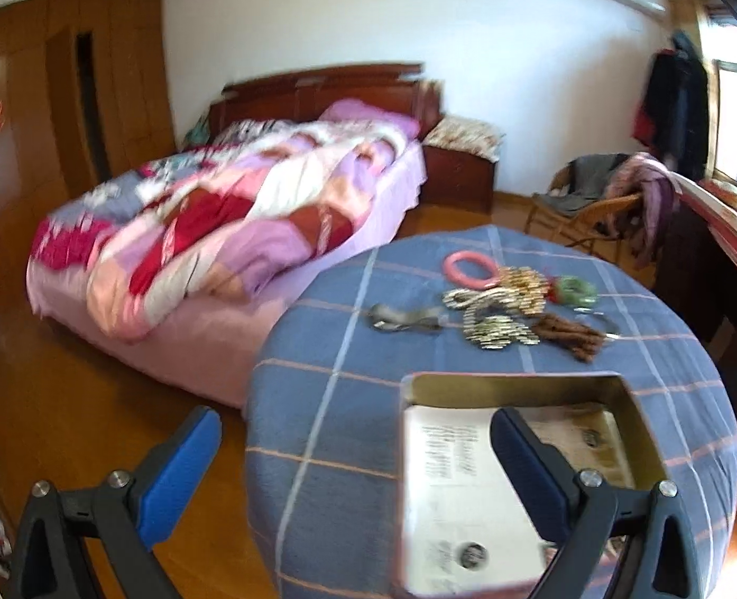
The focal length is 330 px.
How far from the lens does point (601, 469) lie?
187 mm

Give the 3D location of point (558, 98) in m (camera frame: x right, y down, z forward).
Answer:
(1.434, -1.521, 1.771)

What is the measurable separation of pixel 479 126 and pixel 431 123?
1.111 feet

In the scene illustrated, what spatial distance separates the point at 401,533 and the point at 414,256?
0.354 metres

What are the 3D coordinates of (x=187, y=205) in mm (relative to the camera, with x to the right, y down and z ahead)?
(-506, -272, 786)

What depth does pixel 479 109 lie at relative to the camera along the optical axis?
203.7 cm

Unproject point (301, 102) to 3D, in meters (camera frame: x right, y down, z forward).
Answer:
(-0.512, -1.572, 2.193)

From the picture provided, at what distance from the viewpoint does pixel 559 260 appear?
45.3 cm

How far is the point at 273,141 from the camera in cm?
138.4

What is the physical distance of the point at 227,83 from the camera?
238.1cm

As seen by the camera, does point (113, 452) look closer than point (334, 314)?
No

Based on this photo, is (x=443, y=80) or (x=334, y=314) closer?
(x=334, y=314)

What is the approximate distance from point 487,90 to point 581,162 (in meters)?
1.104

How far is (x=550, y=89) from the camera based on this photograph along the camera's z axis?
1.754m

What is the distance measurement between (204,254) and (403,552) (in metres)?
0.639

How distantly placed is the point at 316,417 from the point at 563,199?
1.574 meters

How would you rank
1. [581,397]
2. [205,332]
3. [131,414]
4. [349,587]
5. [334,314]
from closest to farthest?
[349,587], [581,397], [334,314], [205,332], [131,414]

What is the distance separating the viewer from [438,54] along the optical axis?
6.147 feet

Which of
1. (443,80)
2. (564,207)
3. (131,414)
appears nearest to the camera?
(131,414)

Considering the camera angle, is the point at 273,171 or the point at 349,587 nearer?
the point at 349,587

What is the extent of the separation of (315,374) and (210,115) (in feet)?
10.283

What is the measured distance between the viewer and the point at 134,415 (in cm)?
86.2

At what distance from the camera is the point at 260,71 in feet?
7.433
